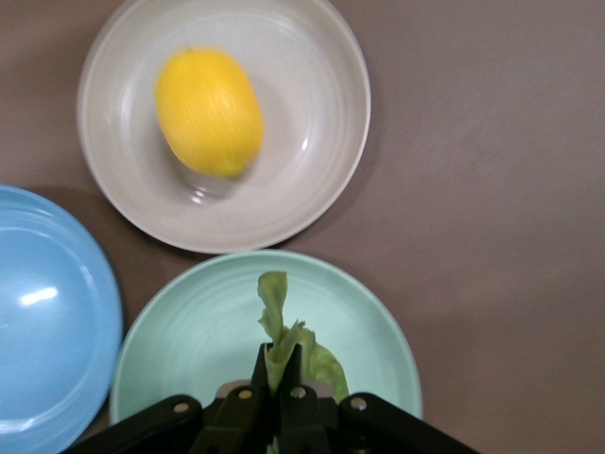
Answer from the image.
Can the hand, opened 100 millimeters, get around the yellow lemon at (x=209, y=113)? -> Yes.
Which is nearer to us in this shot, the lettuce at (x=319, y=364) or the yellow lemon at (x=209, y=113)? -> lettuce
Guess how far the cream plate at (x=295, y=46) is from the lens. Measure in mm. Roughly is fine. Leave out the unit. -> 255
